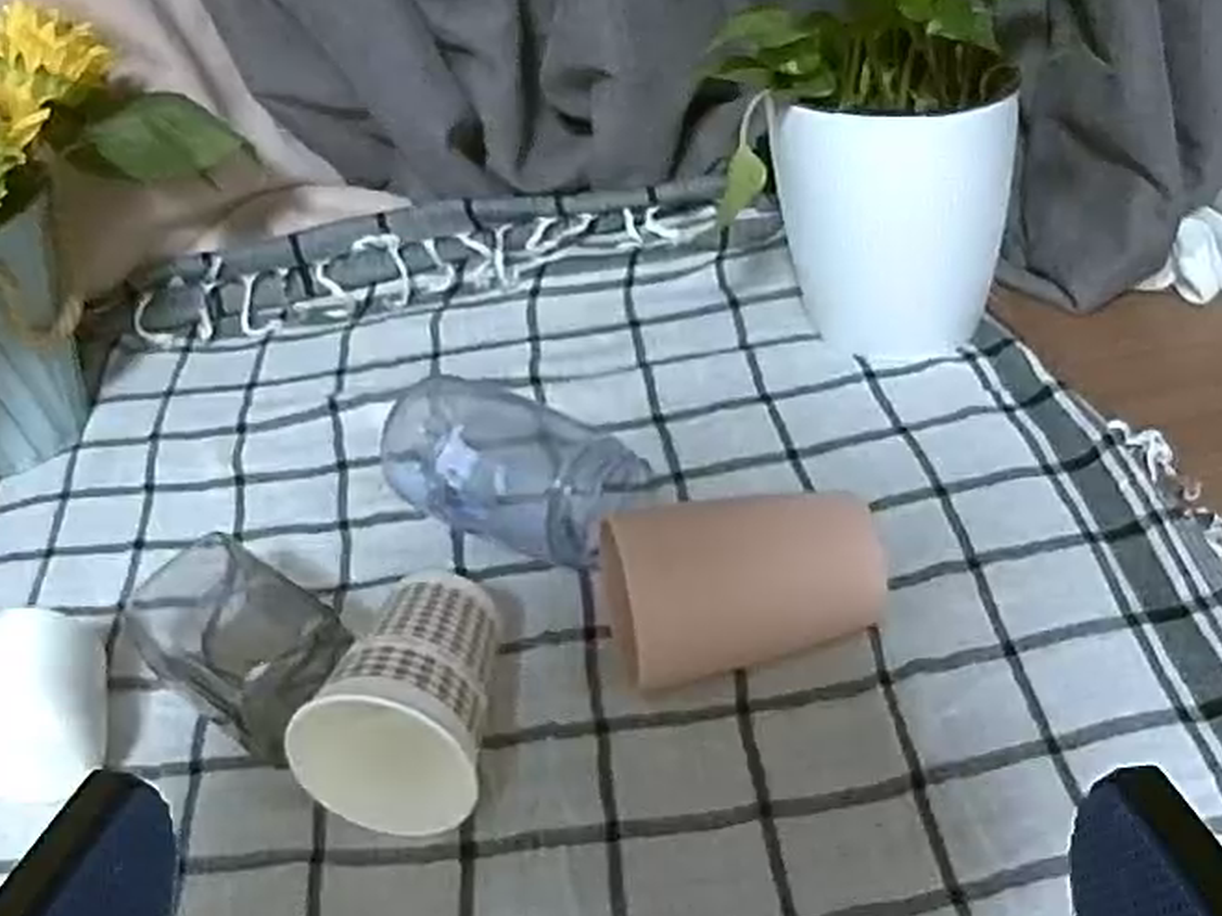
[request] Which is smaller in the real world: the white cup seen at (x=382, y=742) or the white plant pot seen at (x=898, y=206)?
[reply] the white cup
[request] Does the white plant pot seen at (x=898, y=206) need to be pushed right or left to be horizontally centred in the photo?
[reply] left
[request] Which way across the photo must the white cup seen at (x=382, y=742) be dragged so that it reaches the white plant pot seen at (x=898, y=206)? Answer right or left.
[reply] right
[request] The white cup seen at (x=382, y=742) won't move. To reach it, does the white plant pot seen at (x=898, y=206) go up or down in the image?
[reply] down
